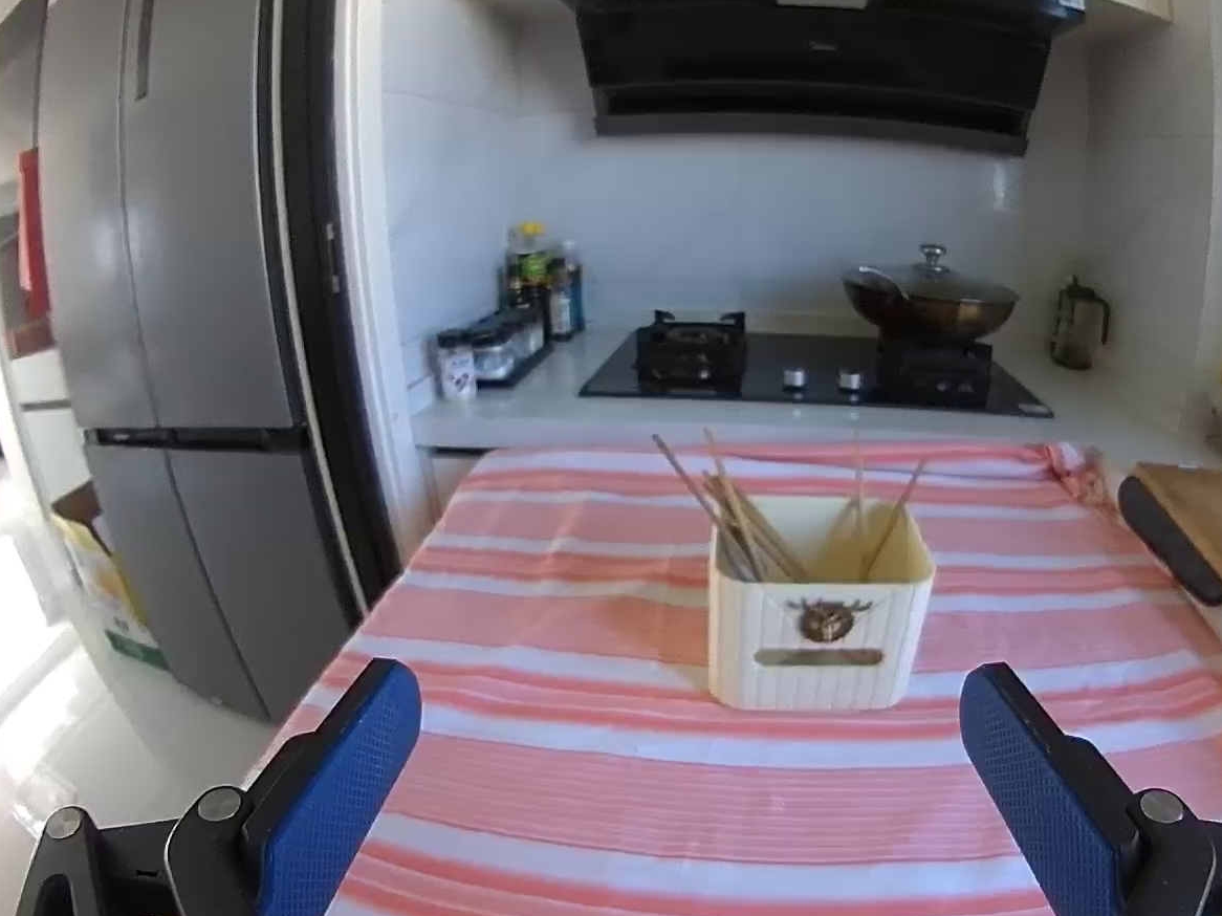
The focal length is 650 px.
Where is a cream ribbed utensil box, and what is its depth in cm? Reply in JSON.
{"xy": [839, 641], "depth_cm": 44.9}
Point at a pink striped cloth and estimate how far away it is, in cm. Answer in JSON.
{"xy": [607, 873], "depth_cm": 35.5}
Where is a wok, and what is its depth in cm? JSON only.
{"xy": [928, 301], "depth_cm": 93.6}
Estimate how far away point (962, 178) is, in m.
1.195
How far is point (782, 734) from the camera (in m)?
0.463
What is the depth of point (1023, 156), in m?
1.148
